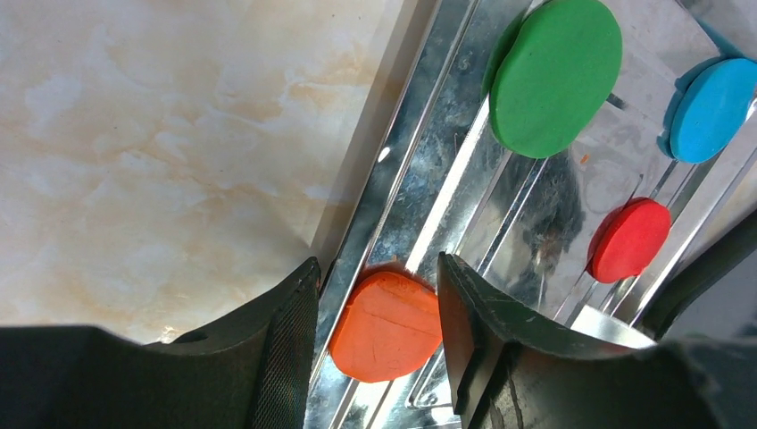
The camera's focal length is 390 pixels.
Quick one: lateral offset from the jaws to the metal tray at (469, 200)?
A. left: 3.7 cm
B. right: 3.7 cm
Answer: B
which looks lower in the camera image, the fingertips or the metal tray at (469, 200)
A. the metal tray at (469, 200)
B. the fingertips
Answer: B
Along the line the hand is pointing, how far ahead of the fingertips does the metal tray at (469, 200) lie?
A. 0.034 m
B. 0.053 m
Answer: A
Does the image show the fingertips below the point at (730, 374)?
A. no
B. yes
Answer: A
